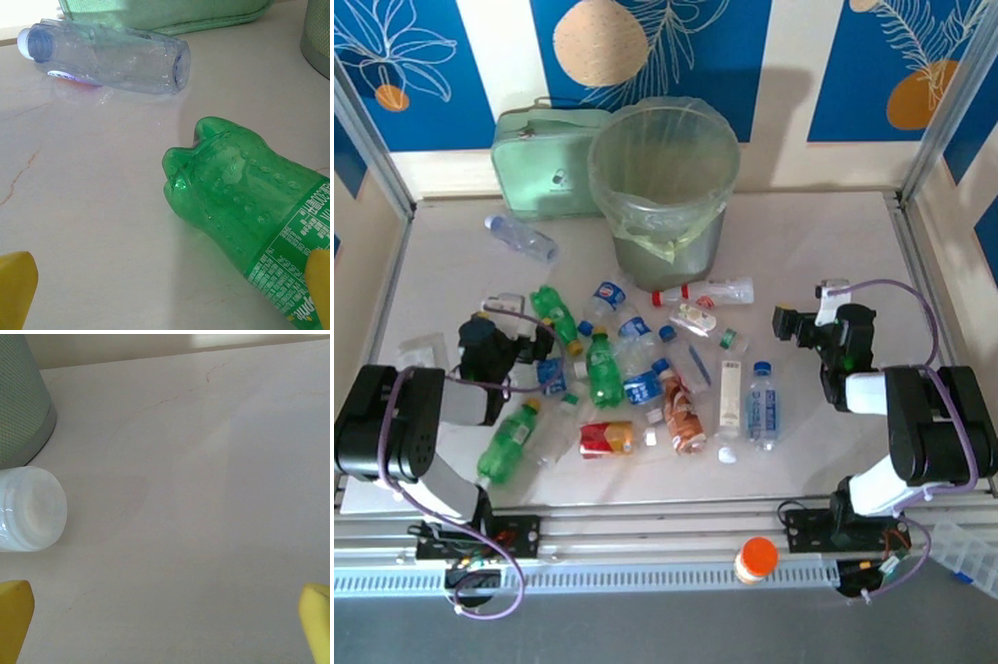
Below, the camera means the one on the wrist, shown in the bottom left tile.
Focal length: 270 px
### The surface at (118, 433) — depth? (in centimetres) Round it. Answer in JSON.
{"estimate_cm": 28}

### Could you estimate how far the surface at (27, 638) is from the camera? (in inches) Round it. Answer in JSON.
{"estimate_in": 6}

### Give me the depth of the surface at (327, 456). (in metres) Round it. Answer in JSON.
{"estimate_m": 0.22}

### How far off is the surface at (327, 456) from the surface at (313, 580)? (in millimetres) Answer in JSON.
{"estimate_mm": 113}

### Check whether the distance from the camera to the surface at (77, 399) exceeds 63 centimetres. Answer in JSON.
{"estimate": false}

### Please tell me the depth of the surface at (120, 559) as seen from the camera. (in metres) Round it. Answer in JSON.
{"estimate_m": 0.19}

